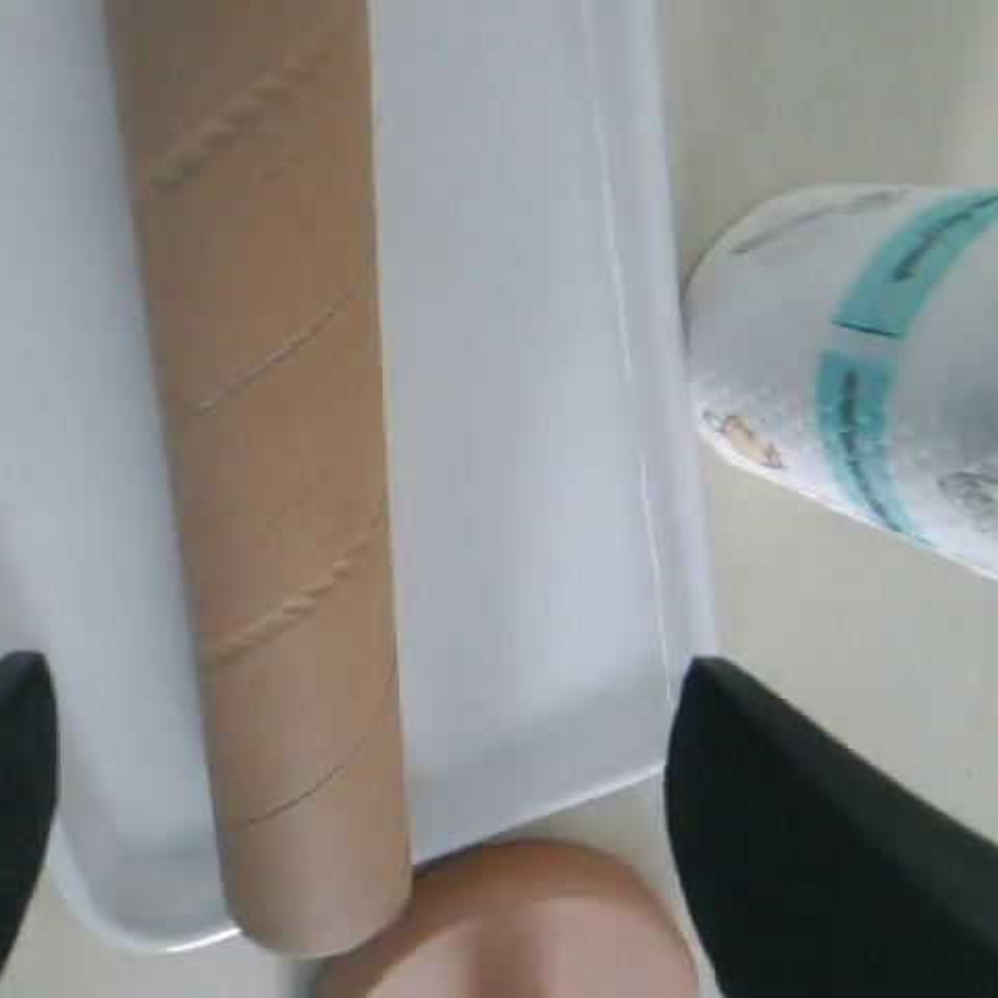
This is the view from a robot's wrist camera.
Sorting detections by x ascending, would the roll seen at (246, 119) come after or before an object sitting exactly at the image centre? before
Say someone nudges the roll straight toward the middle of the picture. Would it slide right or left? right
